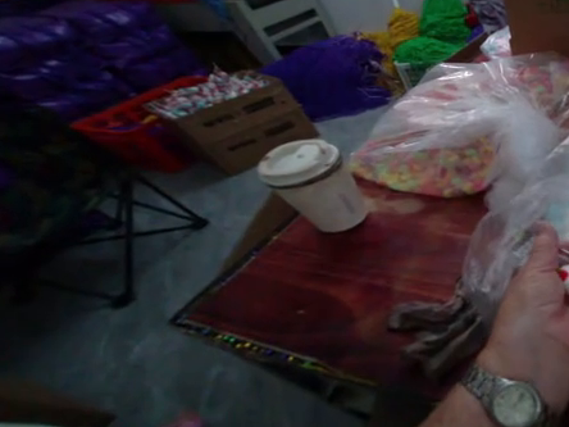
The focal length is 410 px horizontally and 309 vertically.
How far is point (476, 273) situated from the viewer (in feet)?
1.079

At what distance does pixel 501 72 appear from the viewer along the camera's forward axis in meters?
0.574

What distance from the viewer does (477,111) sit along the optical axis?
473 millimetres

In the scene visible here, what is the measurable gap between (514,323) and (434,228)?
284 millimetres

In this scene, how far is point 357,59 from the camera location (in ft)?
6.585

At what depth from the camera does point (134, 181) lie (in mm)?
1680

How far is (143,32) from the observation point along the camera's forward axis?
92.07 inches

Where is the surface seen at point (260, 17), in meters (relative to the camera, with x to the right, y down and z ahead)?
(-0.182, -1.333, 2.314)

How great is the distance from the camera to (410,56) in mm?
1762

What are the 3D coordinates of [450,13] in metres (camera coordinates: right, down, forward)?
(0.623, -1.193, 1.666)

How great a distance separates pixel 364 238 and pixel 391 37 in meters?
1.853

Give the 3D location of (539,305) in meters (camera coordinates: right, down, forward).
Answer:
(0.146, 0.086, 0.245)

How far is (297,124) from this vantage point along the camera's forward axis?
1938 millimetres

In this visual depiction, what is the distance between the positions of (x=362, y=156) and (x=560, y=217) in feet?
1.140

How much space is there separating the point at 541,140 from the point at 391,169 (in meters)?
0.240

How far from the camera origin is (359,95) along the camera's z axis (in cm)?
204.1
